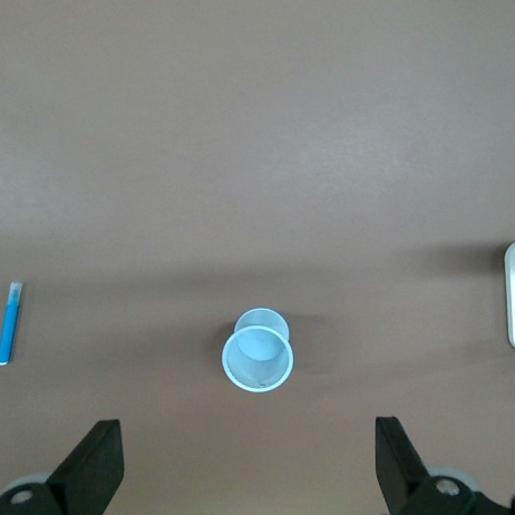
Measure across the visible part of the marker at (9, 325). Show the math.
Real size ≈ 13.3 cm
Endpoints: (2, 365), (17, 282)
Size in the image = √((17 − 2)² + (365 − 282)²) = 84 px
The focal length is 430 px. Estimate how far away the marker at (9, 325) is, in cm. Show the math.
Distance from the camera = focal length × real size / size in the image = 430 × 13.3 / 84 = 68.1 cm
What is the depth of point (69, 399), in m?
0.675
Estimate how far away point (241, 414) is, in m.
0.669
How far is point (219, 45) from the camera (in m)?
0.585
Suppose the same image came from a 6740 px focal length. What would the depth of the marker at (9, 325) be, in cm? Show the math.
Distance from the camera = focal length × real size / size in the image = 6740 × 13.3 / 84 = 1067.2 cm
